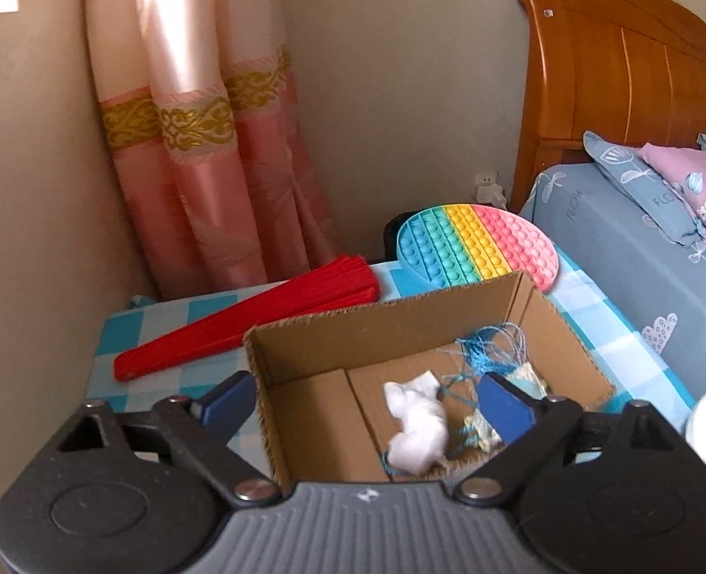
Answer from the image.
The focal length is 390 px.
Report the depth value at pixel (307, 120). Give it in cm.
about 92.3 centimetres
Need the farther of pixel (528, 146) and pixel (170, 430) from the camera.
pixel (528, 146)
Estimate, in the real 3D scene, the distance from pixel (528, 146) to pixel (336, 86). Give it in cm.
about 54.4 centimetres
Depth reading at pixel (343, 185)? Give it in cm.
about 106.5 centimetres
depth check: pixel (336, 86) vs pixel (482, 513), which is farther
pixel (336, 86)
